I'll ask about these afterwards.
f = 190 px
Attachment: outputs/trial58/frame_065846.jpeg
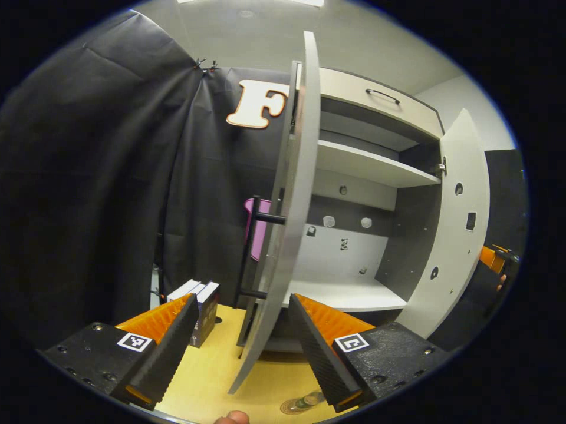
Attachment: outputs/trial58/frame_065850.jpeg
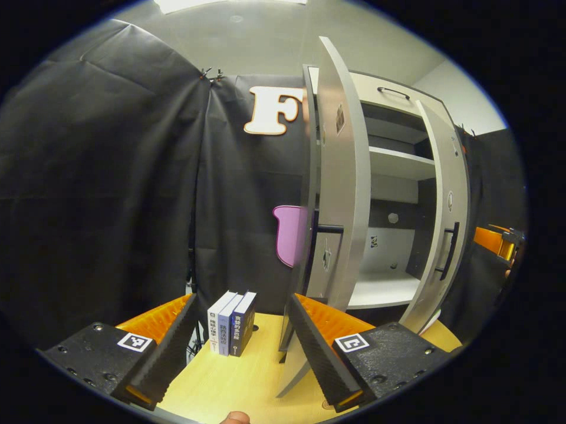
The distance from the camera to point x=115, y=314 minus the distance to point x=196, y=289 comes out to -39.7 centimetres.
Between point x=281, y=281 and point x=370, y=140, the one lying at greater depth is point x=281, y=281.
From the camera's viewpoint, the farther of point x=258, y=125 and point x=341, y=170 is point x=258, y=125.
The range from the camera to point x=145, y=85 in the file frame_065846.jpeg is 34.9 centimetres.
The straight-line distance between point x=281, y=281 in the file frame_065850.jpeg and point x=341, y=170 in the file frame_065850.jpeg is 70.3 centimetres.
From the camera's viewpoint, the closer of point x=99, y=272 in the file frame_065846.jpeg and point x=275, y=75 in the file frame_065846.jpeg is point x=99, y=272 in the file frame_065846.jpeg.
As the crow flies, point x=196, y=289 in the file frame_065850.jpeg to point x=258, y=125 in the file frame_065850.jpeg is 85.3 centimetres.
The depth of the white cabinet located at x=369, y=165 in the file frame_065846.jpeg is 50.0 centimetres.
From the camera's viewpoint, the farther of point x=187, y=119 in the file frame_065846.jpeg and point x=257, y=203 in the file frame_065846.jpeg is point x=187, y=119 in the file frame_065846.jpeg.
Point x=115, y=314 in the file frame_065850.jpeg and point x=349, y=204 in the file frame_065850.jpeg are 67.5 centimetres apart.
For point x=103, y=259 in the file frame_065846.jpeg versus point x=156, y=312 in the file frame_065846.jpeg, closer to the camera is point x=156, y=312 in the file frame_065846.jpeg.
